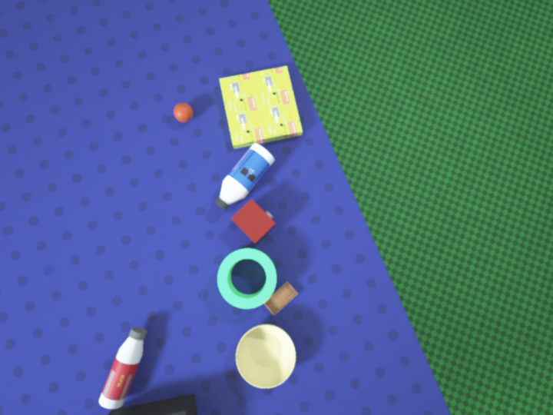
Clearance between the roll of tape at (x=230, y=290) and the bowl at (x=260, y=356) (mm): 37 mm
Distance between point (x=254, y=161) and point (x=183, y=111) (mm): 190 mm
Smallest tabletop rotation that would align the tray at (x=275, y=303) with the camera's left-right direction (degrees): 41°
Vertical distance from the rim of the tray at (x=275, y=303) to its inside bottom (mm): 8 mm
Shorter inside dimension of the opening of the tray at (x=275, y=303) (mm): 29 mm
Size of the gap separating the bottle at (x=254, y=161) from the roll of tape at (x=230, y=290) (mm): 85 mm
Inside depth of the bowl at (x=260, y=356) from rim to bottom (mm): 38 mm
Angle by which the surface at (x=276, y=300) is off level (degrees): 1°
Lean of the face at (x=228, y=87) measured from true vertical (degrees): 90°
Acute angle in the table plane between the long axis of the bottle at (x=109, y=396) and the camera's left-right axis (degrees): 71°
